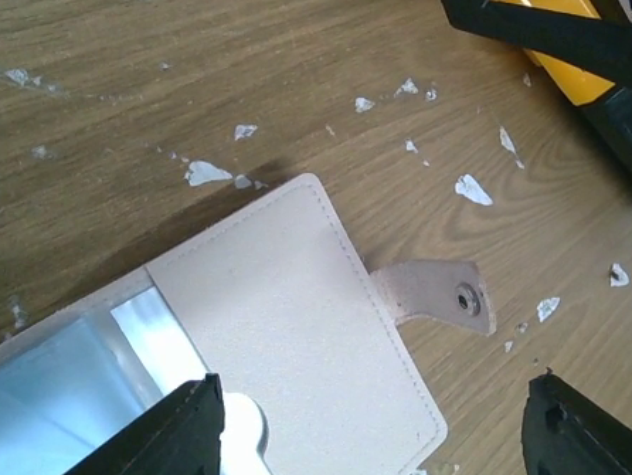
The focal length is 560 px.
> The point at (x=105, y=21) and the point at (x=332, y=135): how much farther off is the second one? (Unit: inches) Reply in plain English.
Compared with the point at (x=105, y=21), the point at (x=332, y=135) is farther from the lens by 1.5 inches.
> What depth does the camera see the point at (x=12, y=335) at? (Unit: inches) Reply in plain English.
The picture puts the point at (x=12, y=335) at a depth of 5.5 inches.
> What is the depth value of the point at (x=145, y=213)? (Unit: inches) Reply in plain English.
The distance between the lens and the point at (x=145, y=213) is 6.2 inches.
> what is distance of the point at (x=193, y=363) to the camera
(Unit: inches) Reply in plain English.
The distance between the lens and the point at (x=193, y=363) is 6.2 inches.
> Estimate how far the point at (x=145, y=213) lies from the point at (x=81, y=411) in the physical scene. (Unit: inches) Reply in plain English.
The 3D distance between the point at (x=81, y=411) and the point at (x=145, y=213) comes to 2.1 inches.
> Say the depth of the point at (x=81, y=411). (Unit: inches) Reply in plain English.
In this image, the depth of the point at (x=81, y=411) is roughly 5.5 inches.
